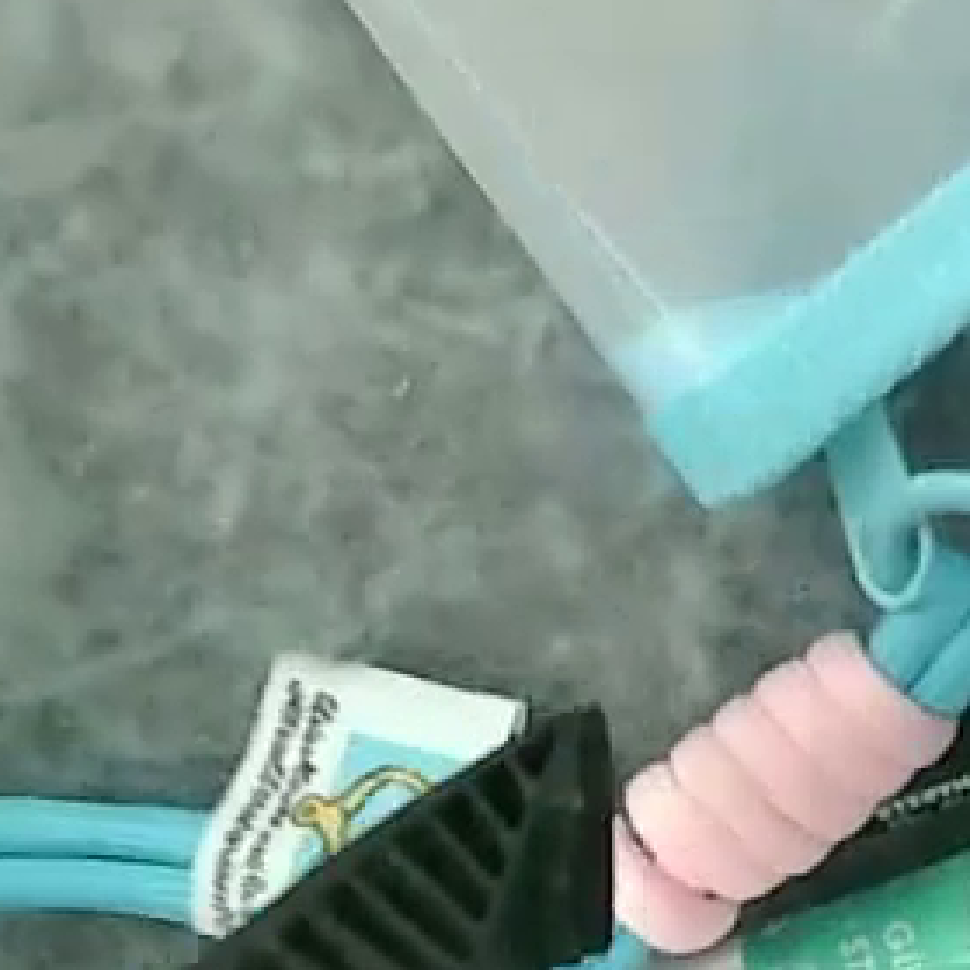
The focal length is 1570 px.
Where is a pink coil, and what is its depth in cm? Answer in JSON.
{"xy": [763, 787], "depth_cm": 14.9}
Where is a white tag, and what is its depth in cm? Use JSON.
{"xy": [345, 735], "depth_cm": 16.6}
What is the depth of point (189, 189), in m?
0.162
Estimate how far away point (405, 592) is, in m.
0.166
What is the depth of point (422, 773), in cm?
16.4
